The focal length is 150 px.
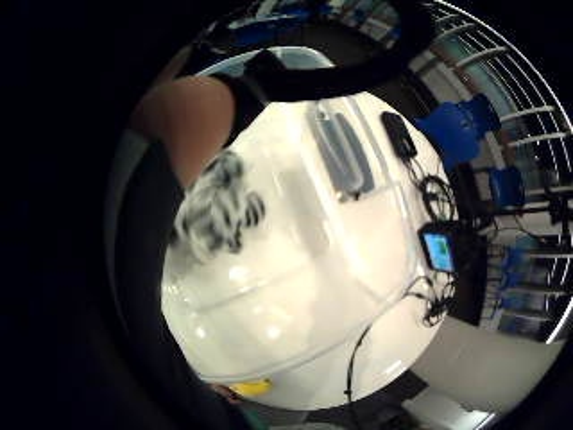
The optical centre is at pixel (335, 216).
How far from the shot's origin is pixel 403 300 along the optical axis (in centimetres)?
30.7

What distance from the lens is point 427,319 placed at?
0.323m

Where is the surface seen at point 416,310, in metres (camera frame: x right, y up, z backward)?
(0.228, -0.267, -0.318)

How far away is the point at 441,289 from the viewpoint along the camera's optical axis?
1.194 feet

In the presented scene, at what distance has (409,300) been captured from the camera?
312 mm

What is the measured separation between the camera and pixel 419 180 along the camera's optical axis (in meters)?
0.360

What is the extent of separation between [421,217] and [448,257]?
0.405ft

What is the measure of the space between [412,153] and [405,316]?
0.436 meters

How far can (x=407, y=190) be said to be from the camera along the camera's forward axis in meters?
0.329

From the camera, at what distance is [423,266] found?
0.333 m

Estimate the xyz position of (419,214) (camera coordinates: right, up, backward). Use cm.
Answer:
(21.5, 0.7, -33.8)

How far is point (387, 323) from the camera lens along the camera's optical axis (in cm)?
28.8

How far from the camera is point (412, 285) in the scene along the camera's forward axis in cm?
31.8

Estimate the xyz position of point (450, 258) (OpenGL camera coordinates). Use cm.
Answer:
(27.0, -9.9, -26.7)
